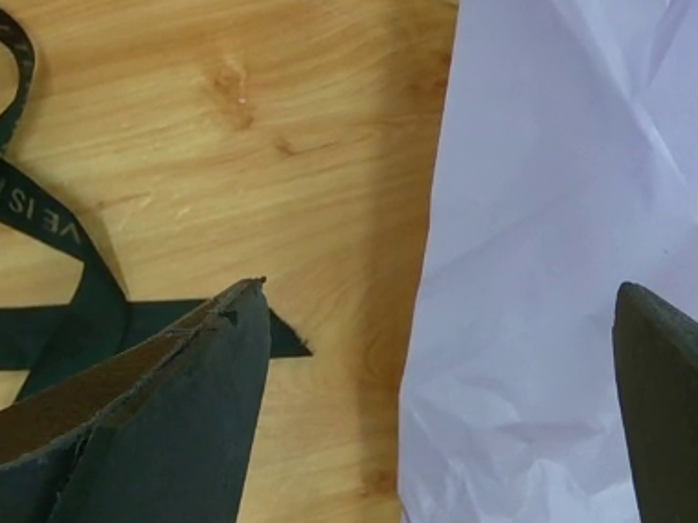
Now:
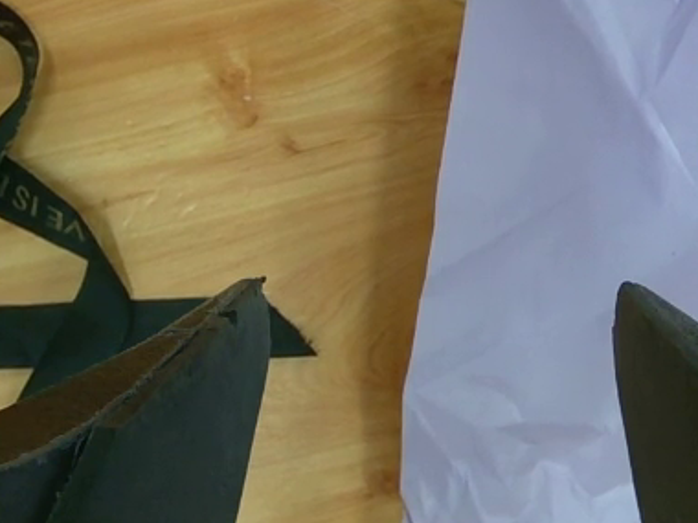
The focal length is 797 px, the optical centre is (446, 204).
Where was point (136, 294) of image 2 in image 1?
[133, 296]
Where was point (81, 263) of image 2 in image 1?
[78, 265]
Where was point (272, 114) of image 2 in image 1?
[267, 116]
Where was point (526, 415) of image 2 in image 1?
[521, 413]
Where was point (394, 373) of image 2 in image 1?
[389, 373]
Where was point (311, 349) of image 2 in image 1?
[307, 350]
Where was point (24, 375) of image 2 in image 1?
[21, 376]
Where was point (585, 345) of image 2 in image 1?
[579, 344]
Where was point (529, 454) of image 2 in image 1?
[525, 452]
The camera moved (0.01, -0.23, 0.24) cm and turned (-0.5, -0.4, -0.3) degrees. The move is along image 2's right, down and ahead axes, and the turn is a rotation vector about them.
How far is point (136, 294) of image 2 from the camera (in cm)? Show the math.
Match in image 1: (133, 296)
Lens distortion: small
Without the rotation = (133, 296) rotated by (0.5, 0.4, 0.3) degrees = (139, 287)
Parallax in y = 287 - 294 = -7 px, too small to triangulate
Depth by eye ≈ 31.3 cm
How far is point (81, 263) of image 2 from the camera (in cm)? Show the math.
Match in image 1: (78, 265)
Lens distortion: small
Without the rotation = (78, 265) rotated by (0.5, 0.4, 0.3) degrees = (85, 256)
Parallax in y = 256 - 263 = -7 px, too small to triangulate
Depth by eye ≈ 31.2 cm
